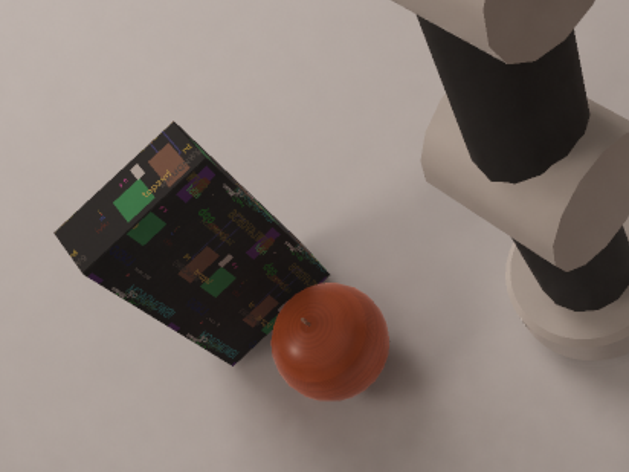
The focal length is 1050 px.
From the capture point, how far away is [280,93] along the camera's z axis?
0.82 m

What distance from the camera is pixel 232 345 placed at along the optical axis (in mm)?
722

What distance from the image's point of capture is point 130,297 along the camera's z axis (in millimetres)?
624

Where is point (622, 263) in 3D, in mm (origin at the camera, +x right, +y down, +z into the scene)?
(175, 16, 585)

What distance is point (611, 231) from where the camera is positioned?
1.681 ft

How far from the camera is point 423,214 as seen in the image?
72.7cm

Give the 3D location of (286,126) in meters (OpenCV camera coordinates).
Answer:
(-0.021, -0.084, 0.805)

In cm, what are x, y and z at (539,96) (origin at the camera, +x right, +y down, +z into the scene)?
(9.2, -5.6, 42.1)

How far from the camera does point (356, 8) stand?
2.702 feet

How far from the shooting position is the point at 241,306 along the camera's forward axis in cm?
69.8

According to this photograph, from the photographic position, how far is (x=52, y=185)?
2.873ft

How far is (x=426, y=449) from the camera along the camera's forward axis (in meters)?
0.66
